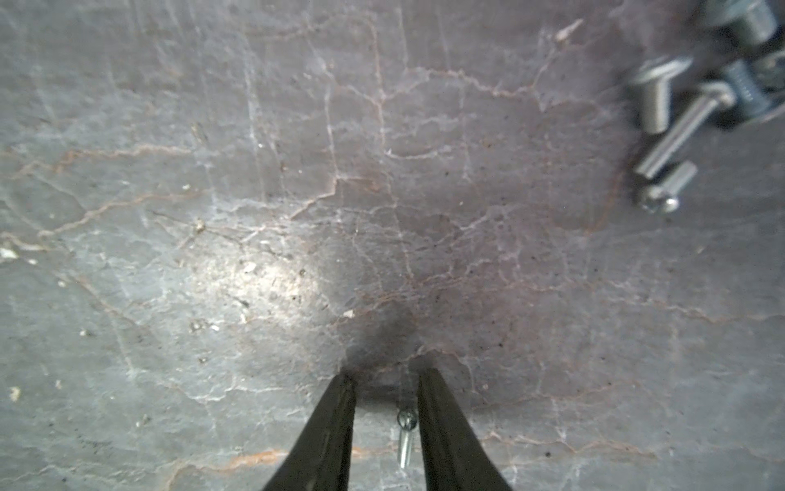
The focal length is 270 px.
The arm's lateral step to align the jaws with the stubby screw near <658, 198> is 7.4 centimetres right.
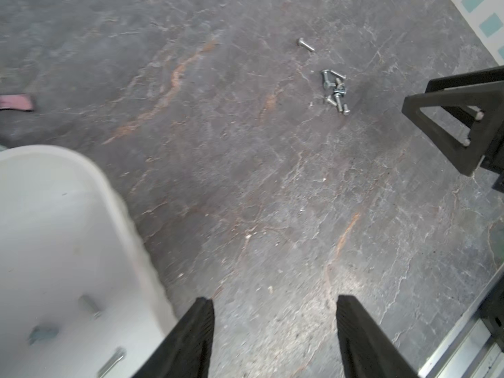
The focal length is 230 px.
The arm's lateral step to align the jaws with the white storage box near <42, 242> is 19.7 centimetres left.
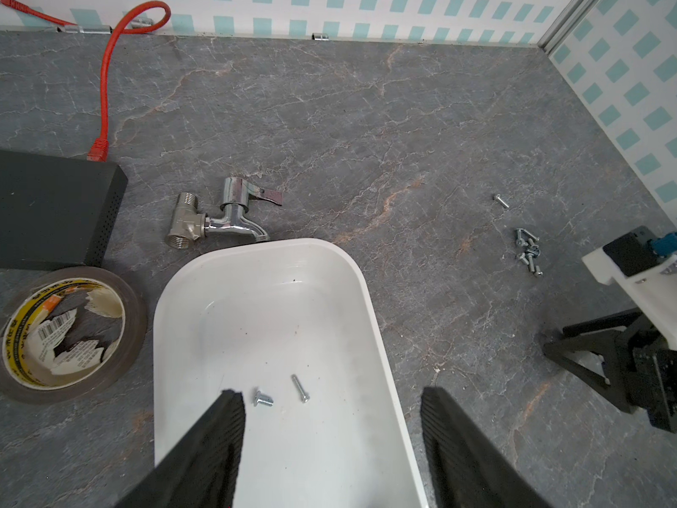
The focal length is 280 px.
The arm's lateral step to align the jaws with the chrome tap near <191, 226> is 13.3 centimetres left.
